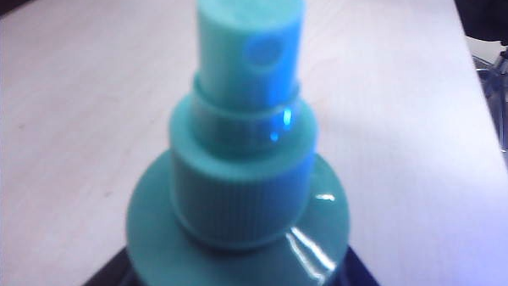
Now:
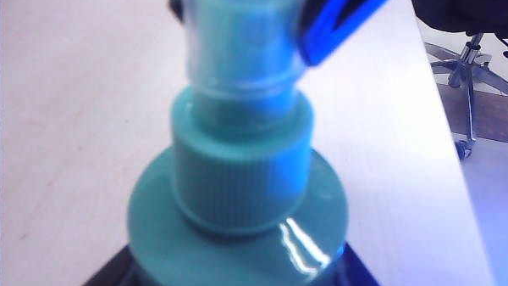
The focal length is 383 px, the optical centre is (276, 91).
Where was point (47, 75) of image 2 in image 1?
[119, 57]
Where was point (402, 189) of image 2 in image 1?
[447, 179]
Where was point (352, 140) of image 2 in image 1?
[398, 132]
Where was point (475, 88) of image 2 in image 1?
[507, 99]
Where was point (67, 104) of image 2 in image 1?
[138, 83]
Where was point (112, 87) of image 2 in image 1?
[176, 71]
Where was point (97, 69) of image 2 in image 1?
[162, 54]
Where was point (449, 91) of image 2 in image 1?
hidden
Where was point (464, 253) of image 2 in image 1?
[506, 240]
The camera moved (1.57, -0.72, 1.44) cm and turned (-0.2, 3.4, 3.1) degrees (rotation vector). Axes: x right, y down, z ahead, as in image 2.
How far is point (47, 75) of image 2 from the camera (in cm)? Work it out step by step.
Same point in image 1: (119, 57)
Lens distortion: small
Without the rotation = (119, 57) rotated by (0.2, -3.4, -3.1) degrees = (90, 64)
Parallax in x = 90 - 47 = 43 px
Pixels from centre = 90 - 276 = -186 px
Depth = (focal length * move right - pixels from centre * move ahead) / parallax = (383 * 1.57 - (-186) * 1.44) / 43 = (601.31 - (-267.84)) / 43 = 869.15 / 43 = 20.2 cm
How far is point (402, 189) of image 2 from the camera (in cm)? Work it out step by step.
Same point in image 1: (447, 179)
Lens distortion: small
Without the rotation = (447, 179) rotated by (0.2, -3.4, -3.1) degrees = (425, 167)
Parallax in x = 425 - 402 = 23 px
Pixels from centre = 425 - 276 = 149 px
Depth = (focal length * move right - pixels from centre * move ahead) / parallax = (383 * 1.57 - 149 * 1.44) / 23 = (601.31 - 214.56) / 23 = 386.75 / 23 = 16.8 cm
